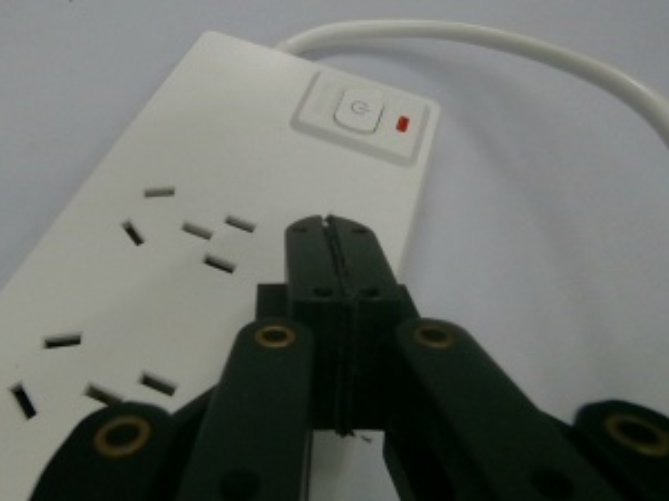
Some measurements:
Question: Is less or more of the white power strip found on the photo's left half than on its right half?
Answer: more

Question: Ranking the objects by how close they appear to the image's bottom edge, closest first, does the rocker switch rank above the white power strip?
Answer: no

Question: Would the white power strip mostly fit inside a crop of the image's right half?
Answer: no

